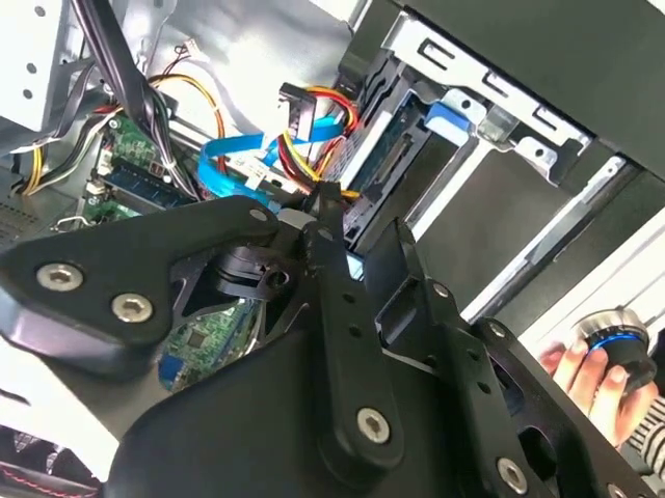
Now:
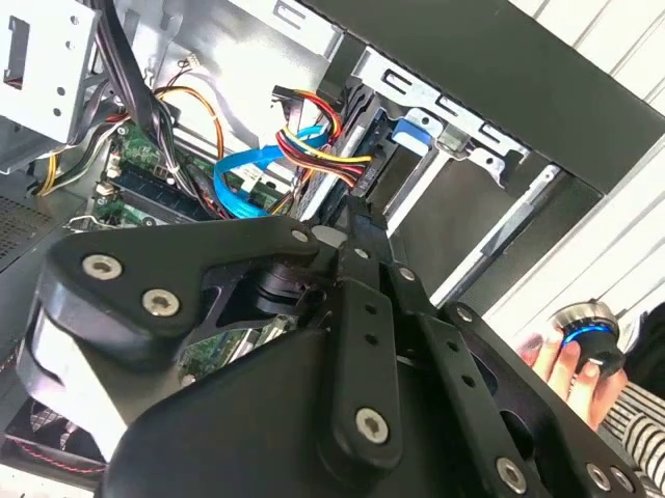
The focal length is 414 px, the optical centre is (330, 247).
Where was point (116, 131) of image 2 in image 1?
[108, 124]
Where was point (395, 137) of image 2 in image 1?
[428, 124]
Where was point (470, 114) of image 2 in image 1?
[523, 95]
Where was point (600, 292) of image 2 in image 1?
[629, 297]
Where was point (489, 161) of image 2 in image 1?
[539, 153]
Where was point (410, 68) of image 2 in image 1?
[455, 37]
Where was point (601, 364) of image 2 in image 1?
[628, 375]
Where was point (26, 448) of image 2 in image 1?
[8, 472]
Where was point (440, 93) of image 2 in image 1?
[488, 69]
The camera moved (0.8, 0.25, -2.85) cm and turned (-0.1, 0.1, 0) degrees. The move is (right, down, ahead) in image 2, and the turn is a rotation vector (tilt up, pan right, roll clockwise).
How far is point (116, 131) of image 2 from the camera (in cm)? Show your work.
Same point in image 1: (108, 124)
Lens distortion: small
Without the rotation = (108, 124) rotated by (0.1, -0.1, 0) degrees = (107, 123)
Disparity in x = 107 - 116 = -9 px, too small to triangulate
Depth by eye: about 32.9 cm
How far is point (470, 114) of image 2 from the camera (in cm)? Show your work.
Same point in image 1: (523, 95)
Lens distortion: small
Without the rotation = (523, 95) rotated by (0.1, -0.1, 0) degrees = (522, 94)
Disparity in x = 522 - 470 = 52 px
Pixels from centre = 522 - 330 = 192 px
Depth = (focal length * move right - pixels from centre * move ahead) / disparity = (414 * 0.8 - 192 * (-2.85)) / 52 = (331.2 - (-547.2)) / 52 = 878.4 / 52 = 16.9 cm
